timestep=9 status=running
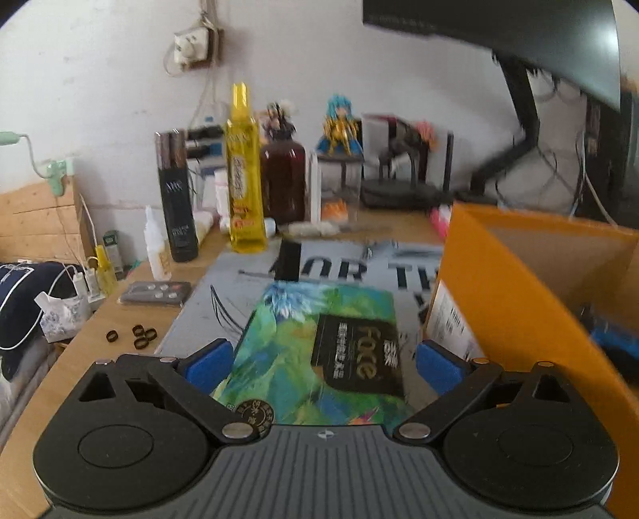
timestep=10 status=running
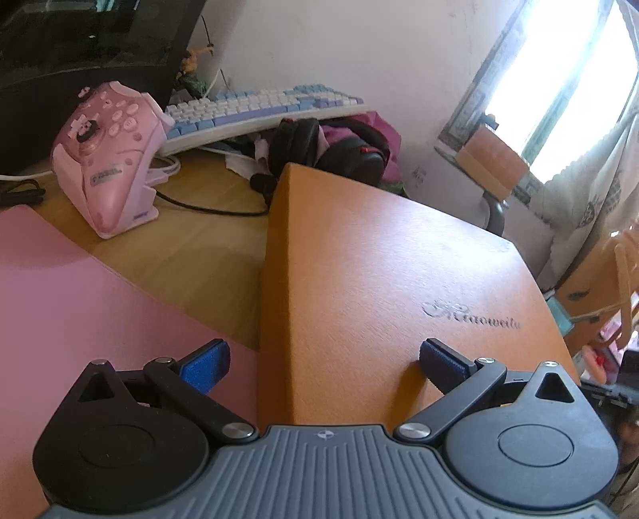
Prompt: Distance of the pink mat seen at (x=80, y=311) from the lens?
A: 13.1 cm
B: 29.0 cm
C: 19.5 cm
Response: A

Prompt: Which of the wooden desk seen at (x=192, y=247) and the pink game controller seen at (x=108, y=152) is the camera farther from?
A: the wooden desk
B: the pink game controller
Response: A

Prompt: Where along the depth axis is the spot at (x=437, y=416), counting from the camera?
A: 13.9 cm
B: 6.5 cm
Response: B

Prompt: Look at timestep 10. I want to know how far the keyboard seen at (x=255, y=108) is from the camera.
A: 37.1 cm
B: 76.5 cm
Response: A

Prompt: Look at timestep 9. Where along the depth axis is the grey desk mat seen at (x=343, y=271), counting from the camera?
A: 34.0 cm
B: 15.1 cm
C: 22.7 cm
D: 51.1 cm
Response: A

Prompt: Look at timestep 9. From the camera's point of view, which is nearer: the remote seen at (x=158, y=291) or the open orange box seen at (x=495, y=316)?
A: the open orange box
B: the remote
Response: A

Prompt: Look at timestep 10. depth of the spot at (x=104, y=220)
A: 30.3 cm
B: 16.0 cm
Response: B

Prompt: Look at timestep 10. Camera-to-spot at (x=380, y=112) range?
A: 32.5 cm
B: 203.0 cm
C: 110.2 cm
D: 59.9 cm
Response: D

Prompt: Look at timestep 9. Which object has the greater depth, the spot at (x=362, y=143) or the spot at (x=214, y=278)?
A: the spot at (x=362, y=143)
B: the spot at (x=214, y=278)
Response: A

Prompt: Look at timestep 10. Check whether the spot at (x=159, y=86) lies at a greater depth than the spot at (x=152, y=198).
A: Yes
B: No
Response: A

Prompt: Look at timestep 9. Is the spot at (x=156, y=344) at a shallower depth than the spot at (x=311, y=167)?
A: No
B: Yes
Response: B

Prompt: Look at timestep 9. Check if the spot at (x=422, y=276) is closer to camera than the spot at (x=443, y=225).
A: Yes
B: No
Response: A

